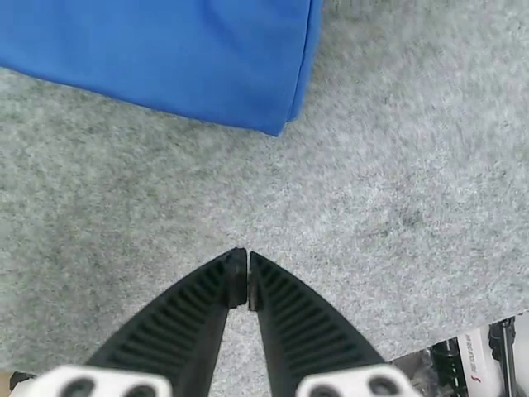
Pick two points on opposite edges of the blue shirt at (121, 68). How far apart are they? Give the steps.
Real span: about 14.1 cm
Edge pixels: (7, 68), (310, 68)
Span in the image = 310 - 7 = 303 px
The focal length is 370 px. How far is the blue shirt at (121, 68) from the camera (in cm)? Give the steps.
Distance from the camera = focal length * real span / span in the image = 370 * 14.1 / 303 = 17.2 cm
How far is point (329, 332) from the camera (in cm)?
9.2
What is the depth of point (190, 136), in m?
0.208
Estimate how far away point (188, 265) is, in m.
0.228
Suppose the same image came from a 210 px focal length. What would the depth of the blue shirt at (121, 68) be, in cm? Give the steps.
Distance from the camera = focal length * real span / span in the image = 210 * 14.1 / 303 = 9.8 cm
